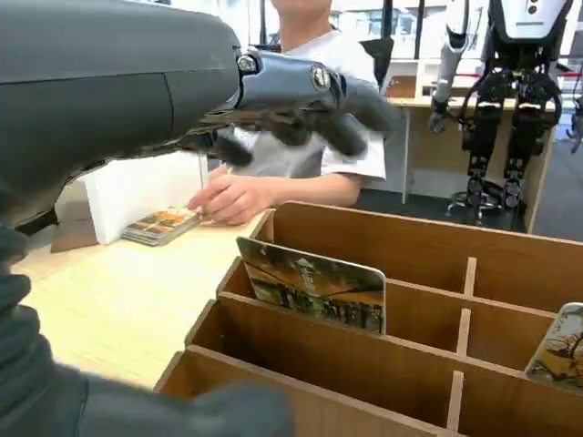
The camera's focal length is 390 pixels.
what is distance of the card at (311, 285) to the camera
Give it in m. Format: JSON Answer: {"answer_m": 0.131}
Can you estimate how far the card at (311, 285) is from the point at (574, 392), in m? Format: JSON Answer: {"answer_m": 0.080}
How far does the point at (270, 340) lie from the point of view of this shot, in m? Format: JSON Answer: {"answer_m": 0.153}
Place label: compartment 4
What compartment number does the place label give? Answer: Compartment 4
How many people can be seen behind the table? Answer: There is one person behind the table.
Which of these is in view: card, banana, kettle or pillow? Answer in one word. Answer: Card
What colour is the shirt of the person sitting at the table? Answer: The shirt is white.
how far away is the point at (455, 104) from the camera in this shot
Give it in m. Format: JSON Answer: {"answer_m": 1.846}
